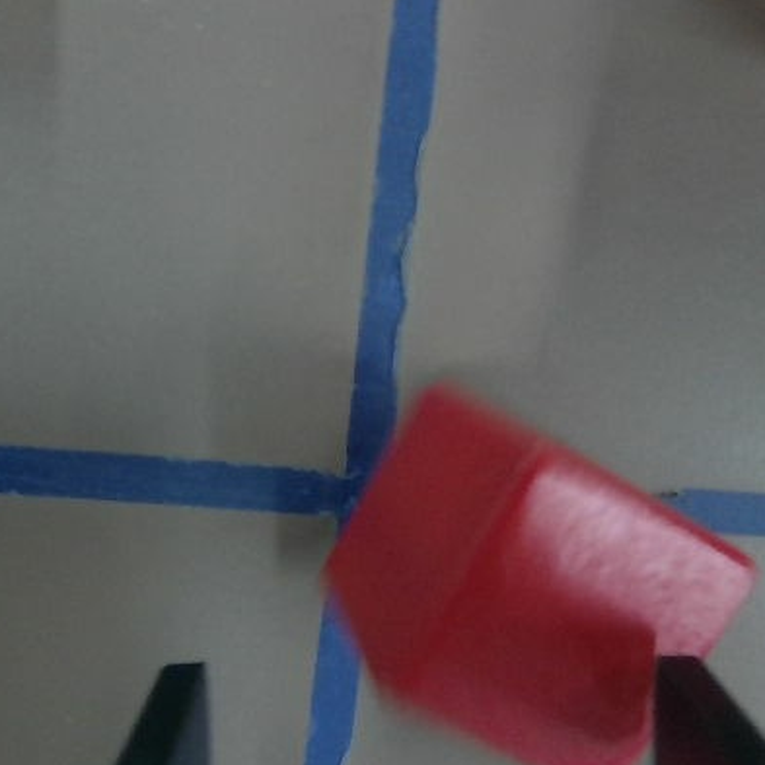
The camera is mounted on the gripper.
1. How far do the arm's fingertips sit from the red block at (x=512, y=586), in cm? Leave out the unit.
3.0
